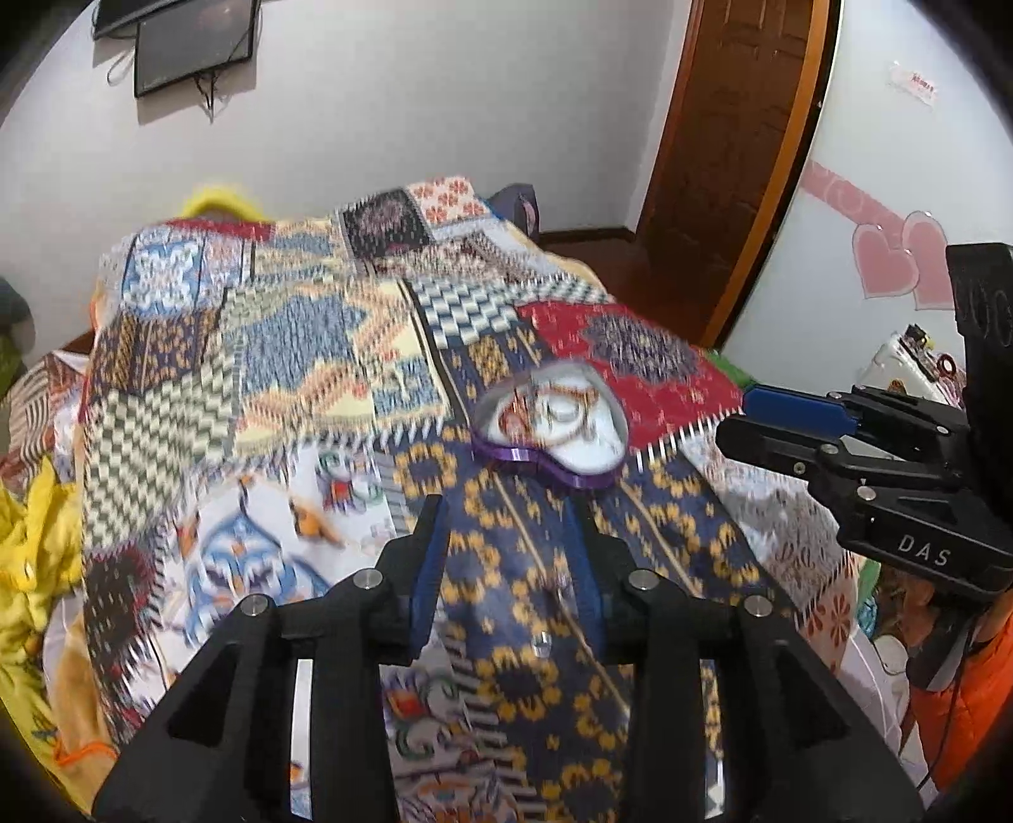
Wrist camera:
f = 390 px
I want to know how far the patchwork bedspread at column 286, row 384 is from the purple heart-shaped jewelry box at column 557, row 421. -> roughly 20.9 centimeters
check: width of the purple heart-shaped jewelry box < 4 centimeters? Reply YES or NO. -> NO
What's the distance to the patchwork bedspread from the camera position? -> roughly 27.1 centimeters
